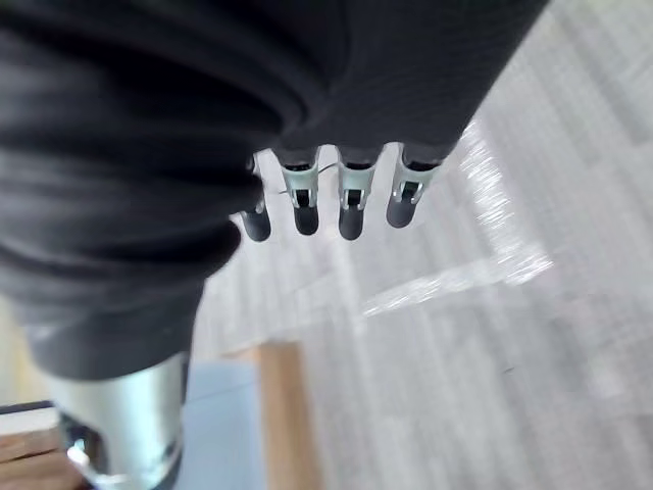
what depth is the point at <554, 152> at
No need to be exact.
The point at <554, 152> lies at roughly 59 cm from the camera.

Say how much deeper the point at <242, 375> sits than the point at <603, 401>. No need to be exact.
Taking the point at <603, 401> as the reference, the point at <242, 375> is farther away by 58 cm.

Quick one: depth of the point at <355, 327>? No need to be exact.
Looking through the camera, the point at <355, 327> is about 99 cm away.

